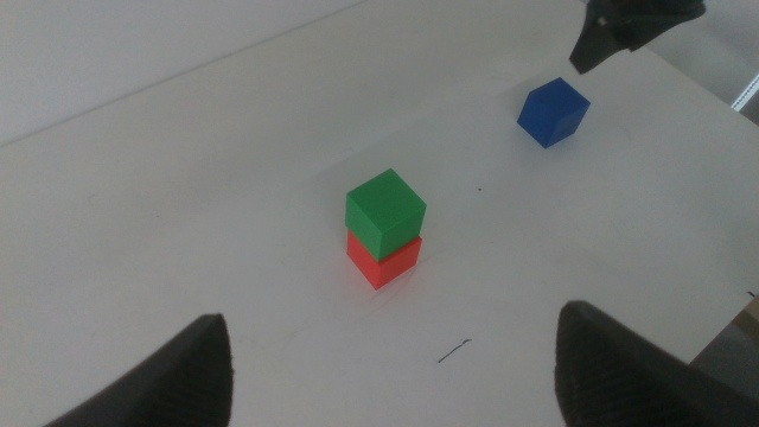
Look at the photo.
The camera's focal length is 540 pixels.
If the blue cube at (554, 108) were packed so it is in the same image column as the green cube at (386, 208), would that mean pushing it right?
no
Suppose a straight sweep across the picture passes the blue cube at (554, 108) and then the green cube at (386, 208). Does it end on the left or right side?
left
If the photo is trimmed a little at a time from the bottom, which of the green cube at (386, 208) or the blue cube at (554, 108) gets cut off first?
the green cube
